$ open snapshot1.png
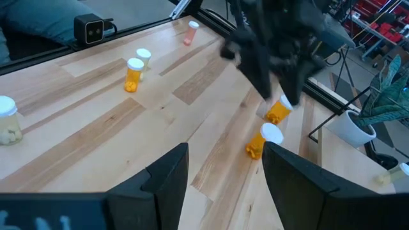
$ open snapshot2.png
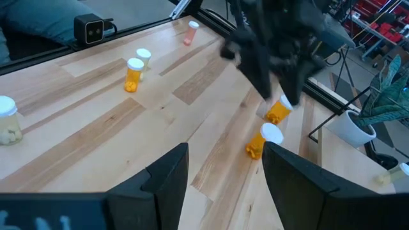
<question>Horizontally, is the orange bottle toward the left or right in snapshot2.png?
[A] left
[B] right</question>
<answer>A</answer>
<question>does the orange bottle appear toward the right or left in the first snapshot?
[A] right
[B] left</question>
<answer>B</answer>
